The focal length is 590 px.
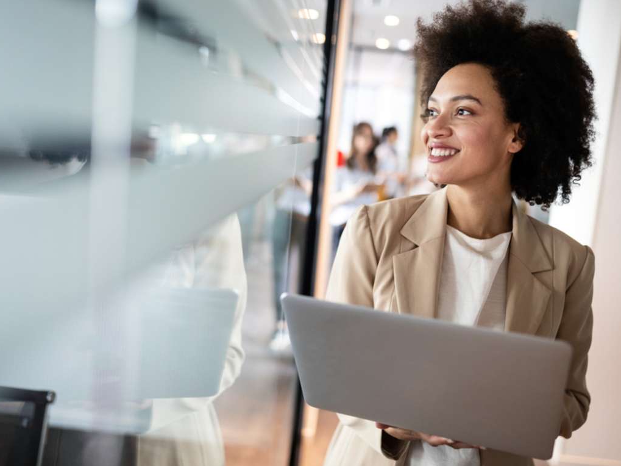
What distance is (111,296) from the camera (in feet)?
1.16

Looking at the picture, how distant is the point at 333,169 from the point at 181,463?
8.61 feet

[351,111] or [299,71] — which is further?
[351,111]

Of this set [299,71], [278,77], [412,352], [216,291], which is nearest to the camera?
[216,291]

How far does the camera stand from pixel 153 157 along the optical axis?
0.42m

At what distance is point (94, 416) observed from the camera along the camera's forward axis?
36cm

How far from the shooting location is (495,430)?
89 centimetres

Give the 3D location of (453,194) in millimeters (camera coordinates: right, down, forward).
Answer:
(334, -90, 1377)

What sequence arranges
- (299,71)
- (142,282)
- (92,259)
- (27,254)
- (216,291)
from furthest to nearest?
(299,71)
(216,291)
(142,282)
(92,259)
(27,254)

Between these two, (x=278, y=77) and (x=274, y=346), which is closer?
(x=278, y=77)

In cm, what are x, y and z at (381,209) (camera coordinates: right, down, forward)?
(16, -5, 134)

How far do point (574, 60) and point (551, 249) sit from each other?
17.6 inches

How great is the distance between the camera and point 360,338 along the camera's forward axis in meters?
0.87

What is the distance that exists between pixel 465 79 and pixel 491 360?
0.73 metres

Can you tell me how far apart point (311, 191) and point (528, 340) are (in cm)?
203

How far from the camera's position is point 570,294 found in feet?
4.36

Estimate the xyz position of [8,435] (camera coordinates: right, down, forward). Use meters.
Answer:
(-0.13, 0.09, 0.26)

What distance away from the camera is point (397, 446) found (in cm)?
129

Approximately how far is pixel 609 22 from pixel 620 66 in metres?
0.26

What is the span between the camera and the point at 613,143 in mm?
3103

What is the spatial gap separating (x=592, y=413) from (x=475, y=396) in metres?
2.82

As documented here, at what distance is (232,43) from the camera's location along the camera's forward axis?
2.35 ft

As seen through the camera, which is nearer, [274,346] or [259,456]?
[259,456]
